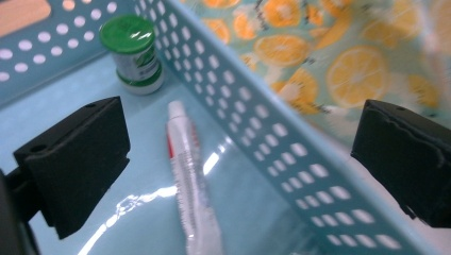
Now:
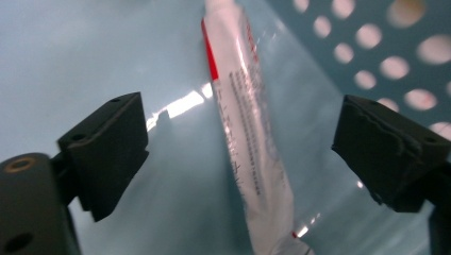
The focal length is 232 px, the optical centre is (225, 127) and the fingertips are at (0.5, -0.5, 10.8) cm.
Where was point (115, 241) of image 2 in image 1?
out of view
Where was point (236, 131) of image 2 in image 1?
[182, 188]
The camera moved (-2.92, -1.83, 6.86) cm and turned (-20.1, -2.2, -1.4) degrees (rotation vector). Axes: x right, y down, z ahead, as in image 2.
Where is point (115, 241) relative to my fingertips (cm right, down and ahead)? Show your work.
Match in image 1: out of view, so can't triangulate
Depth ≈ 11.4 cm
Right of the camera = (x - centre x) × depth / focal length = (115 - 225) × 11.4 / 232 = -5.4 cm
Down from the camera = (y - centre y) × depth / focal length = (241 - 127) × 11.4 / 232 = 5.6 cm
From the fingertips = (right, down, depth) - fingertips = (-5.4, 5.6, 11.4) - (0.5, -0.5, 10.8) = (-5.9, 6.1, 0.6) cm
Is that point where the fingertips would close? no
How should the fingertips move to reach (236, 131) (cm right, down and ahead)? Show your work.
Match in image 1: (182, 188)
Lens distortion: small
With the camera's turn undone = (182, 188) rotated by (20.1, 2.2, 1.4) degrees = (192, 104)
Parallax in x = 192 - 236 = -44 px
Pixels from centre = 192 - 225 = -33 px
Depth = (focal length × move right - pixels from centre × move ahead) / parallax = (232 × (-2.92) - (-33) × 6.86) / (-44) = (-677.44 - (-226.38)) / (-44) = -451.06 / (-44) = 10.3 cm
Right of the camera = (x - centre x) × depth / focal length = (236 - 225) × 10.3 / 232 = 0.5 cm
Down from the camera = (y - centre y) × depth / focal length = (131 - 127) × 10.3 / 232 = 0.2 cm
From the fingertips = (right, down, depth) - fingertips = (0.5, 0.2, 10.3) - (0.5, -0.5, 10.8) = (0.0, 0.7, -0.5) cm
Is that point where the fingertips would close? yes
